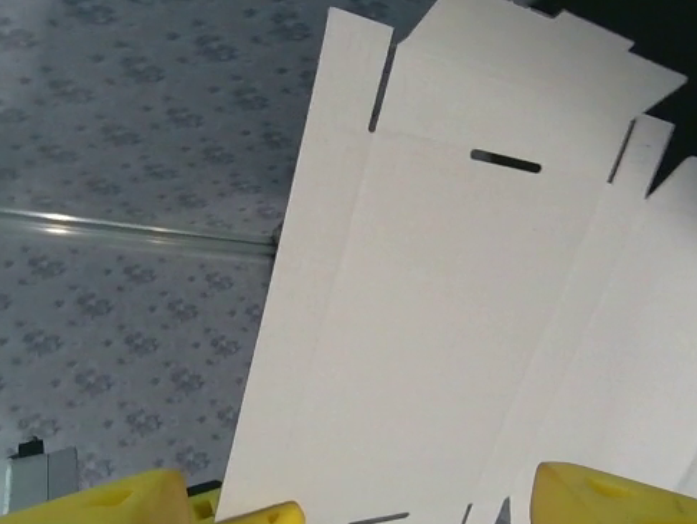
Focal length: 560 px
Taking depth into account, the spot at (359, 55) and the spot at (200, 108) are 565mm apart.
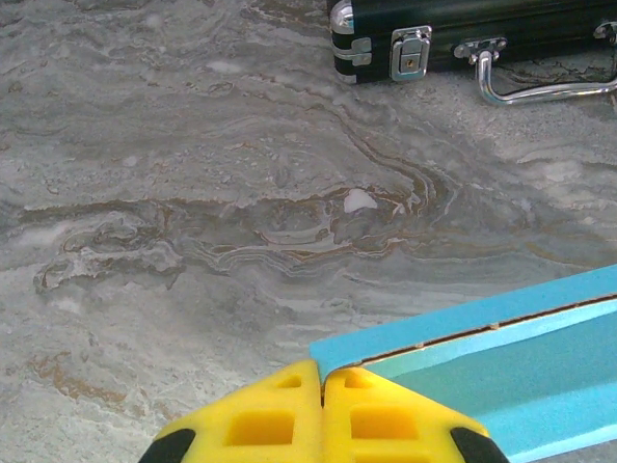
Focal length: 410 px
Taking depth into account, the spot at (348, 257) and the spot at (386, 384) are 177mm apart.
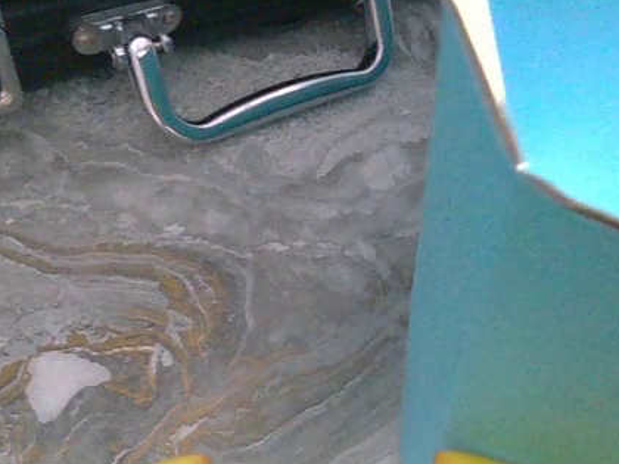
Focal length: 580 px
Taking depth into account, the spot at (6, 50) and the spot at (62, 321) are 78mm apart.
